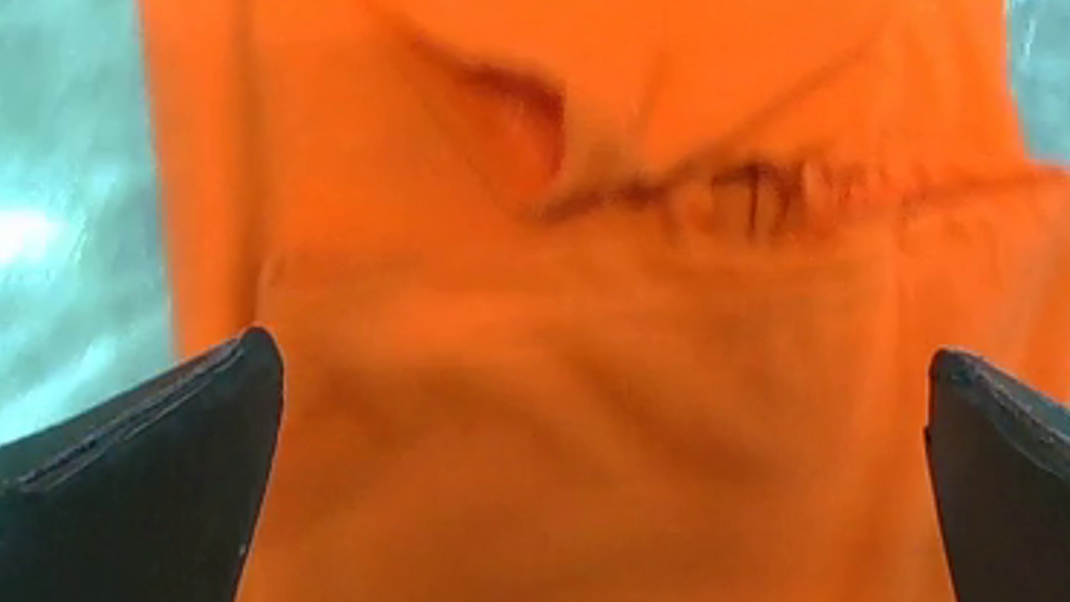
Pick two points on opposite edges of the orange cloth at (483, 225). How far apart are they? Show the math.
True span ≈ 19.9 cm
Opposite edges: (172, 263), (1031, 161)
Span in the image = √((1031 - 172)² + (263 - 161)²) = 865 px
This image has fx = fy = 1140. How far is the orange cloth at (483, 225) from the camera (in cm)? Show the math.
Distance from the camera = focal length × true span / span in the image = 1140 × 19.9 / 865 = 26.2 cm
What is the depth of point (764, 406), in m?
0.24
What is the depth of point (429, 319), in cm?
23.2
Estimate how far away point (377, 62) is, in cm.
23.6
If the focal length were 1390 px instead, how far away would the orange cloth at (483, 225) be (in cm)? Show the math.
Distance from the camera = focal length × true span / span in the image = 1390 × 19.9 / 865 = 32.0 cm
